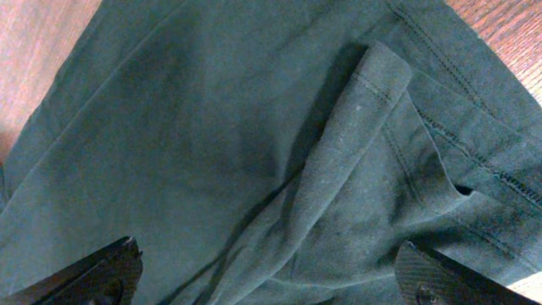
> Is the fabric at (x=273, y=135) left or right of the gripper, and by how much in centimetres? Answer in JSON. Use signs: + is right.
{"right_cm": 0.3}
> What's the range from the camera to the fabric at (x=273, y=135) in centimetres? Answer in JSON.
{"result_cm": 21.6}
